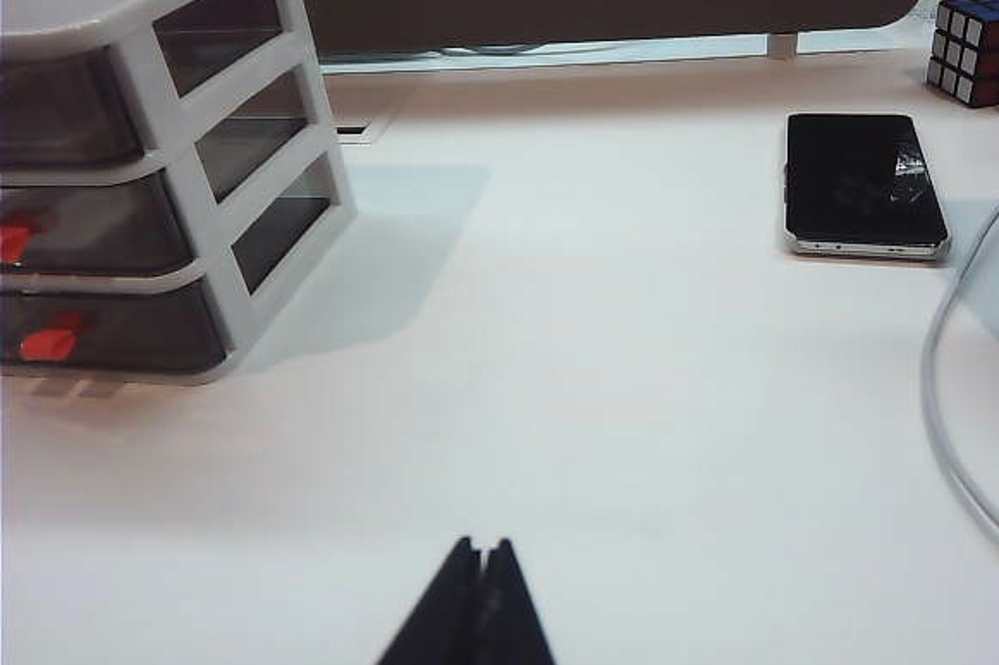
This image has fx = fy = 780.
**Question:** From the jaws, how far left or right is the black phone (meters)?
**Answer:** 0.171 to the right

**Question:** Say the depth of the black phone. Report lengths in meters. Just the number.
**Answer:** 0.435

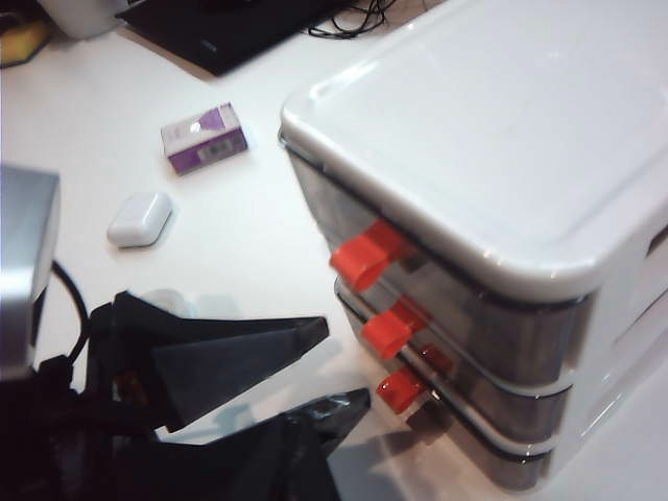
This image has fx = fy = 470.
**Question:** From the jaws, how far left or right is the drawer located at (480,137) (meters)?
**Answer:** 0.051 to the right

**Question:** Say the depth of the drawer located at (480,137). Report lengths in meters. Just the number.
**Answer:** 0.147

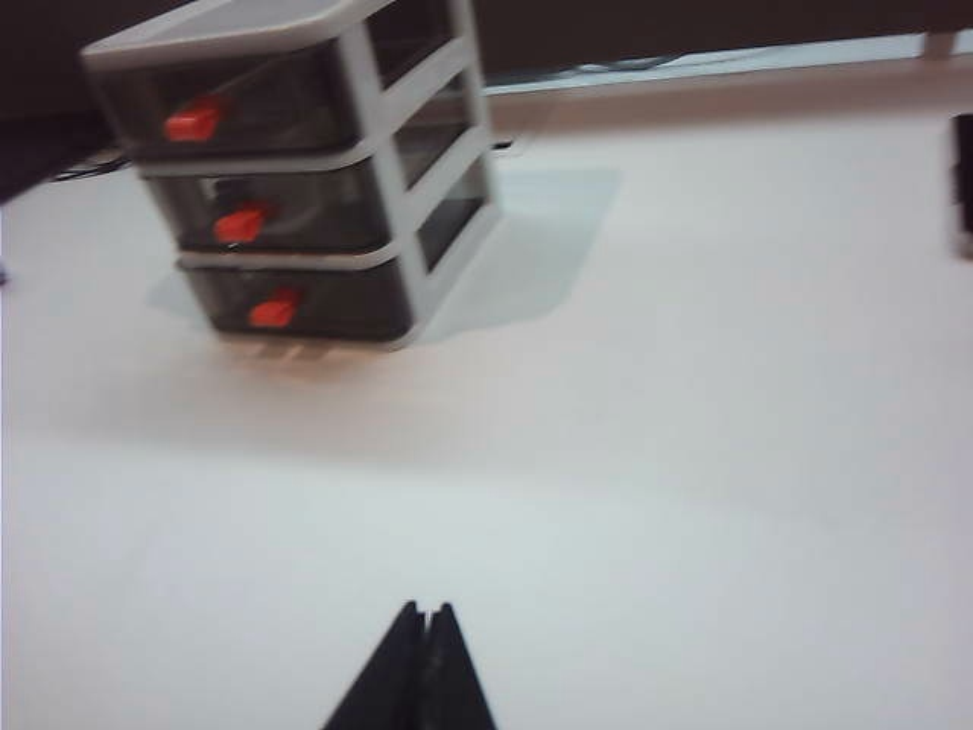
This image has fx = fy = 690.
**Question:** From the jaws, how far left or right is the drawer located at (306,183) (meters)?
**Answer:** 0.080 to the left

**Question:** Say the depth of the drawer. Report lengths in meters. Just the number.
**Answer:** 0.309

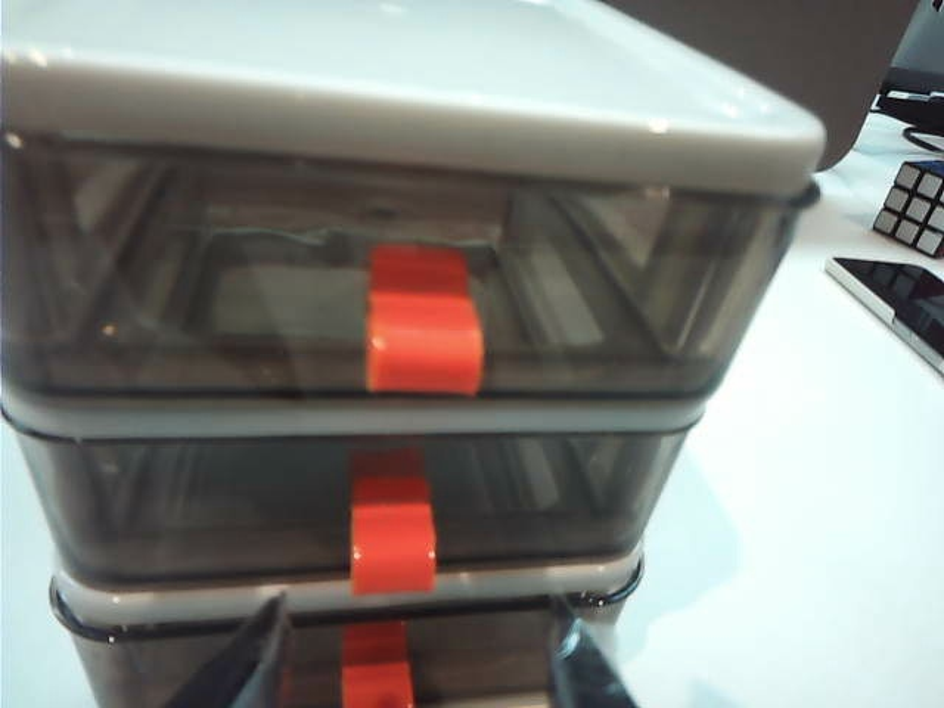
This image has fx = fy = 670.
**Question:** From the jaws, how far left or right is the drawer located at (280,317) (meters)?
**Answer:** 0.023 to the left

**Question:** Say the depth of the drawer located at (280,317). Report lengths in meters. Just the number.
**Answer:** 0.106

